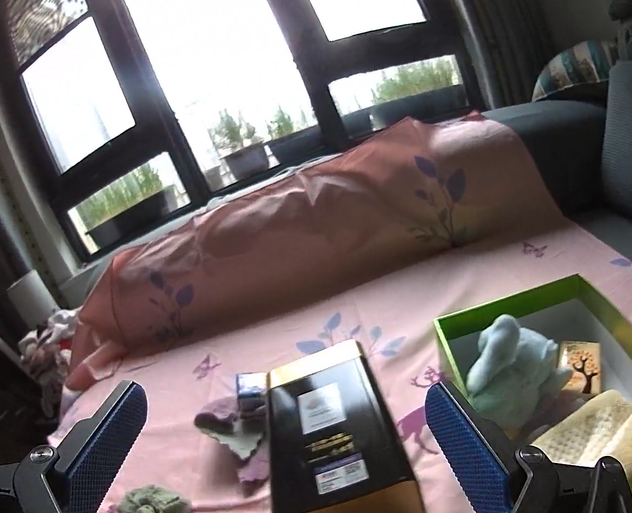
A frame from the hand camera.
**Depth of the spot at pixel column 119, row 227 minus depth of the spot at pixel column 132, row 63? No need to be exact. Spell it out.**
Three hundred twenty-three millimetres.

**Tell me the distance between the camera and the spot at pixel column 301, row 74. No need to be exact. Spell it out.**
One thousand one hundred fifteen millimetres.

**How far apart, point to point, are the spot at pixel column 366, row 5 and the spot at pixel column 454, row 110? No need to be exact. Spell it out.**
Five hundred eighty millimetres.

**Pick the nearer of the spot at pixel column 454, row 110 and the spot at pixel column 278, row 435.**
The spot at pixel column 278, row 435.

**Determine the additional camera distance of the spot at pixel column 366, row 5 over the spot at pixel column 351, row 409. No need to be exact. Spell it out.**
Eight hundred twenty-nine millimetres.

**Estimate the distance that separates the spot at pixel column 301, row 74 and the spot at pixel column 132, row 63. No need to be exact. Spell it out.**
Six hundred fifty millimetres.

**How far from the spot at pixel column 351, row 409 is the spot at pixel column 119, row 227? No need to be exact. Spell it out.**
One thousand four hundred thirty-nine millimetres.

